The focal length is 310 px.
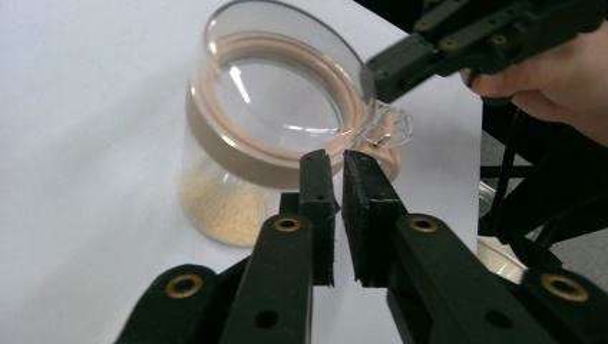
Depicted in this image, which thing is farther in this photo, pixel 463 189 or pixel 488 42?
pixel 463 189

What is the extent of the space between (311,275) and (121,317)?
13.4 cm

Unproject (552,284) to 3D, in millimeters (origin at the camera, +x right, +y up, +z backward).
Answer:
(47, -21, -58)

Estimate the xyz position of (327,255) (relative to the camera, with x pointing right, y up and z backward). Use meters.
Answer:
(0.006, -0.021, -0.078)

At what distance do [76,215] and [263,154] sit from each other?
120mm

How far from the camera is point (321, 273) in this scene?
0.078 meters

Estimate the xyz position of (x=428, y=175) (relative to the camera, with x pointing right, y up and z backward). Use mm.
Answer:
(113, -4, -279)

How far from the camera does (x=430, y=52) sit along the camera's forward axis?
16.0cm

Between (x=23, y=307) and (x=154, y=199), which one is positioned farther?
(x=154, y=199)

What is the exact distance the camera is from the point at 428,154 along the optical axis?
0.965 ft

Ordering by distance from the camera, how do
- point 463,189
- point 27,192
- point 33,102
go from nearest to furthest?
point 27,192
point 33,102
point 463,189

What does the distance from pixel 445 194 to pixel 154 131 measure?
240mm

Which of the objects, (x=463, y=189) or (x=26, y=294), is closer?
(x=26, y=294)

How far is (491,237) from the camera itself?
0.317m

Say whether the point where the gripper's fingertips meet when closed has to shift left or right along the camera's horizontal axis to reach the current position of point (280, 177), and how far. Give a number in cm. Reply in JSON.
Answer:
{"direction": "left", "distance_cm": 2.0}

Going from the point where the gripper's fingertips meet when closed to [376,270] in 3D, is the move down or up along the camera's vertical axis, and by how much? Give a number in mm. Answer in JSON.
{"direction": "down", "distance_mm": 19}

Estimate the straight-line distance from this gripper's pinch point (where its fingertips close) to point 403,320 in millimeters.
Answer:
53

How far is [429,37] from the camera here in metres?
0.170

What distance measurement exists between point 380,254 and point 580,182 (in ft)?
1.428

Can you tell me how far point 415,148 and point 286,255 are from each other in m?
0.258

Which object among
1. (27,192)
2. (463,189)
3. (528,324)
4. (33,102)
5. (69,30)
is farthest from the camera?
(463,189)

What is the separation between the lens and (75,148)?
0.595 feet

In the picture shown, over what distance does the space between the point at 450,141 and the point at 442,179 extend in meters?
0.058

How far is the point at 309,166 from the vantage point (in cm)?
9.7

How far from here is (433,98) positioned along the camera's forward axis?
0.349 metres

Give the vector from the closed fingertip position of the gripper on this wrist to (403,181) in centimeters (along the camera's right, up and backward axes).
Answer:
(7.5, -0.2, -15.2)

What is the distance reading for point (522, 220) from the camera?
17.57 inches
